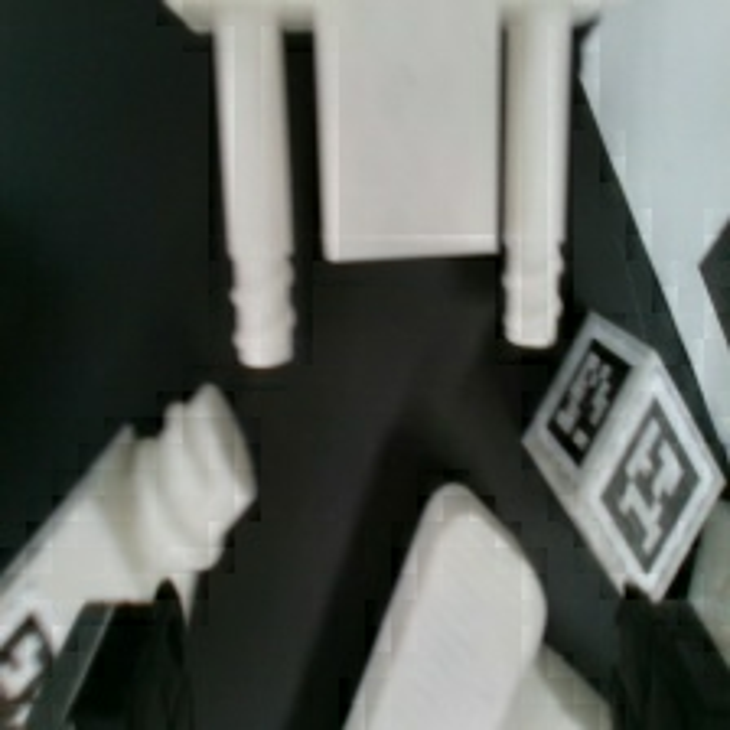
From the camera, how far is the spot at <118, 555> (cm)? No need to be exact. 12 centimetres
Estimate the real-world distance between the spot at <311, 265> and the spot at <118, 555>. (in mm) 63 millimetres
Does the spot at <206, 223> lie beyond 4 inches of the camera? yes
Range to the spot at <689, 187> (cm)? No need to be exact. 15 centimetres
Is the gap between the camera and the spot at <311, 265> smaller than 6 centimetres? no
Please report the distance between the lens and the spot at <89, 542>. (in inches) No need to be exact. 5 inches
